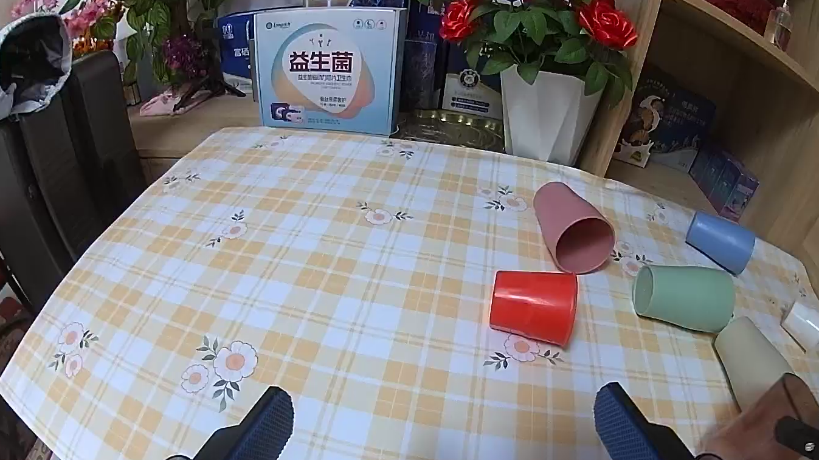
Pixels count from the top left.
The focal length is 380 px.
<question>In the camera view, does sliding the red cup located at (533, 305) away from the green cup located at (692, 296) mean moving it left or right?</question>
<answer>left</answer>
<question>Suppose the frame gets spun around a half turn. Would the green cup located at (692, 296) then be to the right or left of the red cup located at (533, 305)?</question>
<answer>left</answer>
